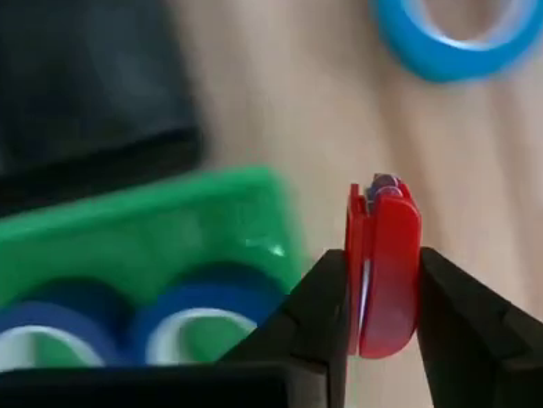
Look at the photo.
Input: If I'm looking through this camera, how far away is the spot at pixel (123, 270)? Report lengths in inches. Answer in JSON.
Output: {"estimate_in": 7.5}
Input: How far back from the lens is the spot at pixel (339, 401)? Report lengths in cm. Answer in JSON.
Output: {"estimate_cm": 7.8}
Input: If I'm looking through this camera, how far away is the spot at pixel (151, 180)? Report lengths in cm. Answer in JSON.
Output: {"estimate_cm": 18.0}
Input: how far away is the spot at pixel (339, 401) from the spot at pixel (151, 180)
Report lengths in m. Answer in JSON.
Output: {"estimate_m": 0.125}
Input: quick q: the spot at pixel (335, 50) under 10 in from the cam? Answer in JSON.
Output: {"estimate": true}
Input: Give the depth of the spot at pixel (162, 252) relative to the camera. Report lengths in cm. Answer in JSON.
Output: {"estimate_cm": 18.7}
